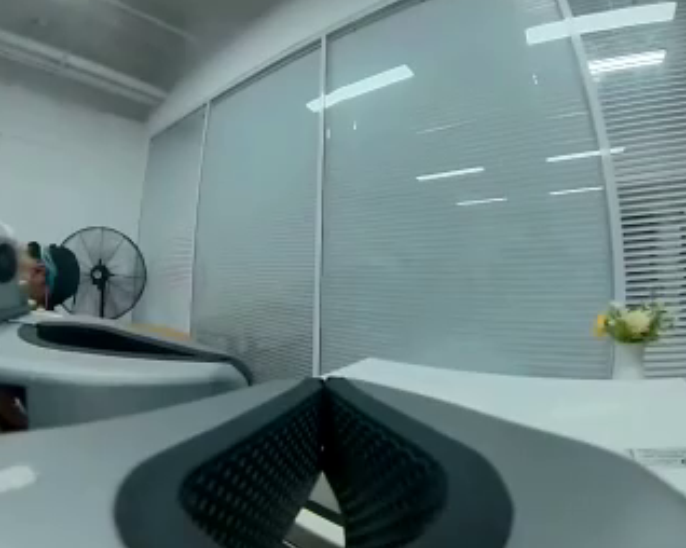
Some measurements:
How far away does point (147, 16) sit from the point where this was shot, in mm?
~1784 mm
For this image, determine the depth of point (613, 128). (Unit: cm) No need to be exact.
~76 cm
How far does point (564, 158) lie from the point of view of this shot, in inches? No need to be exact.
~34 in
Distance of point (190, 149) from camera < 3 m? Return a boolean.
true
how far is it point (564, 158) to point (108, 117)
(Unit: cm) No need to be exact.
~357 cm
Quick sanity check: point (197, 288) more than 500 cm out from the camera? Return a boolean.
false
